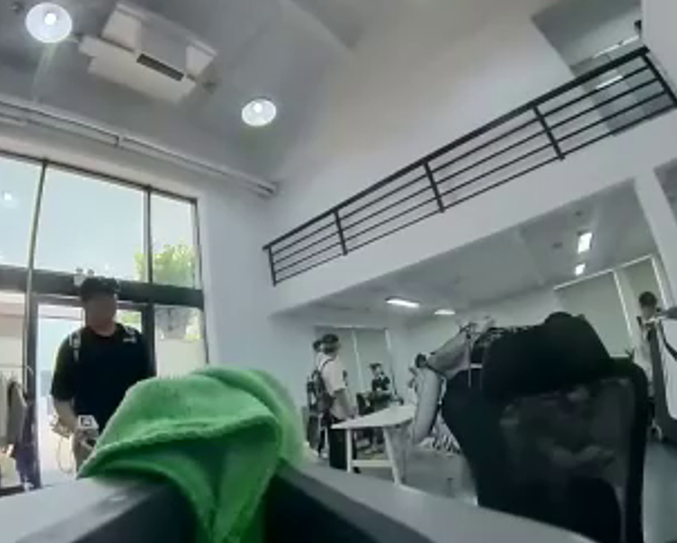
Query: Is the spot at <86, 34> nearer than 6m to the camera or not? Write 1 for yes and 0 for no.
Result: 1
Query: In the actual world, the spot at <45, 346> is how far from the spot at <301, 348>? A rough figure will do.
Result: 4.1m
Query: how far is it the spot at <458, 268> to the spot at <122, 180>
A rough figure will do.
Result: 5.1m
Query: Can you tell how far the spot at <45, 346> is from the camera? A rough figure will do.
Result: 2.9m
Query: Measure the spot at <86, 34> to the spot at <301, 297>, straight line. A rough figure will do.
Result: 4.7m
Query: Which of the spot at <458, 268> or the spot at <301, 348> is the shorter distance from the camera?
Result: The spot at <458, 268>
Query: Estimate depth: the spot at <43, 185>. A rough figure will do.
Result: 3.4m
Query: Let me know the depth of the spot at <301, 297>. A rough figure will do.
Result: 5.3m
